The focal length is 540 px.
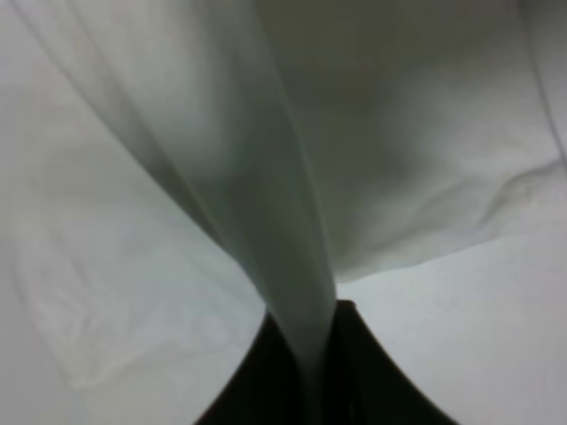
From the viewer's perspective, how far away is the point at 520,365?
0.154 meters

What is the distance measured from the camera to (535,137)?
0.462ft

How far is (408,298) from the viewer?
16.3 centimetres

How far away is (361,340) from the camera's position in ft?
0.337

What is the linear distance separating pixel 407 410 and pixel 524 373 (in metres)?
0.089

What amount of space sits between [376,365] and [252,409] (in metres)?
0.024

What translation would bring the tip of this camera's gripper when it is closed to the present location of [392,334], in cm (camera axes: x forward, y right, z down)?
(4.4, 2.9, 0.7)

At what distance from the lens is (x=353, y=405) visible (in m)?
0.086

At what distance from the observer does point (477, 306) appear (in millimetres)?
155

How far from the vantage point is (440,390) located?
0.166 meters

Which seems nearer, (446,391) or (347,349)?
(347,349)

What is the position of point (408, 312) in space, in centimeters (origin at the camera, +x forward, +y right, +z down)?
(16.4, 3.7, 2.9)

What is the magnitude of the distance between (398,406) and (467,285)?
0.081 m

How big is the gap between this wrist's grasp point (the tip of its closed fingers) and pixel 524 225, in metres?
0.069

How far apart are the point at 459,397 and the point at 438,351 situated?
0.016 m

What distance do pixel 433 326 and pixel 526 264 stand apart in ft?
0.107

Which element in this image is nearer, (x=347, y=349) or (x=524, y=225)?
(x=347, y=349)

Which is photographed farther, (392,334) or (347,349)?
(392,334)

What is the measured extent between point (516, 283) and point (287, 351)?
8.0cm

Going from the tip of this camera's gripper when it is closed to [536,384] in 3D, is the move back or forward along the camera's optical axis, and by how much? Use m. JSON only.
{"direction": "forward", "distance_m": 0.030}

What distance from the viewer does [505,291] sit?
0.493 ft

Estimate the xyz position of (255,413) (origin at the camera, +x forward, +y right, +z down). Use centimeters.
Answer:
(8.1, -0.5, 3.0)

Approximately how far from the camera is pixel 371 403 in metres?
0.083

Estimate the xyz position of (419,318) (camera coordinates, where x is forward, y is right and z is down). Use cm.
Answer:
(16.3, 4.0, 3.1)
